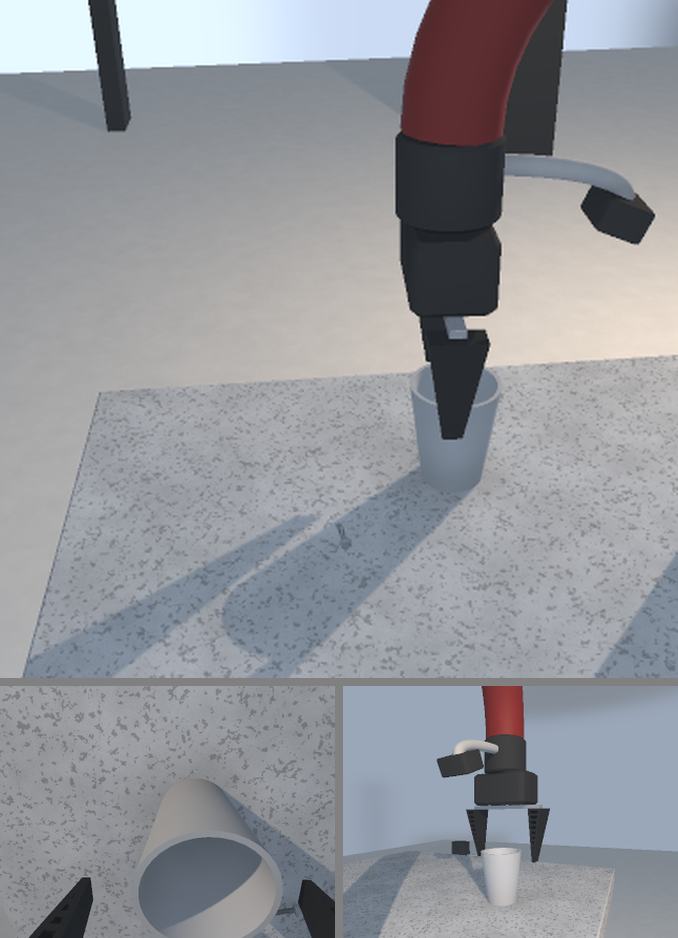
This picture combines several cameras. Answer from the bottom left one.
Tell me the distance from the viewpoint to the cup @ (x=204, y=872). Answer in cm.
Somewhere near 19.3 cm.
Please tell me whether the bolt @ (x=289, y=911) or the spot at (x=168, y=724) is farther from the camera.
The bolt @ (x=289, y=911) is the more distant one.
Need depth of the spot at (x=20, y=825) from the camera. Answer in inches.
Somewhere near 8.7 in.
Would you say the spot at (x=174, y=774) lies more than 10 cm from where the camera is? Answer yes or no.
yes
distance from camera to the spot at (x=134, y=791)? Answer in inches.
It's roughly 8.1 in from the lens.
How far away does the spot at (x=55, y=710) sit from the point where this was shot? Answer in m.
Approximately 0.183 m.
